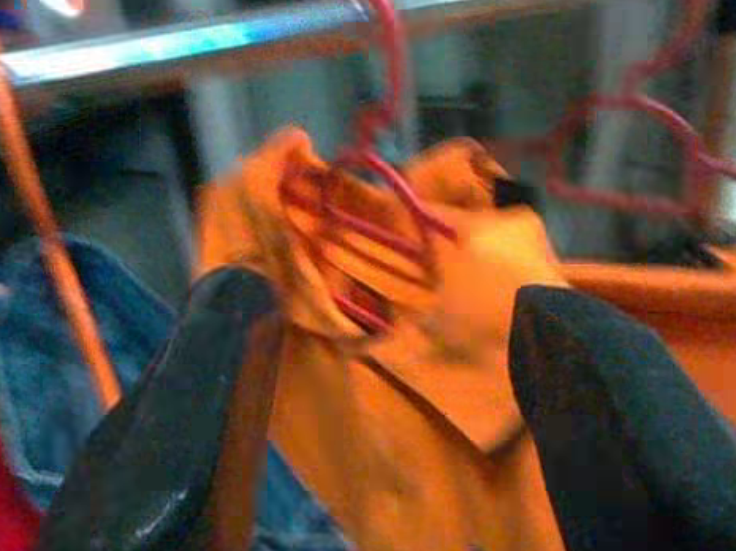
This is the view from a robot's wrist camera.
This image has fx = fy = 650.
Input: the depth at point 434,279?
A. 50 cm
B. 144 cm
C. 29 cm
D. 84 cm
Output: C.
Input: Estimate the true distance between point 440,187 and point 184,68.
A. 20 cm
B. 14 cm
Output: A.
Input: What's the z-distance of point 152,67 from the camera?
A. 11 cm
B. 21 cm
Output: B.
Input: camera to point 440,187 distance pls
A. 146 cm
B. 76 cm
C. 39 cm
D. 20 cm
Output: C.
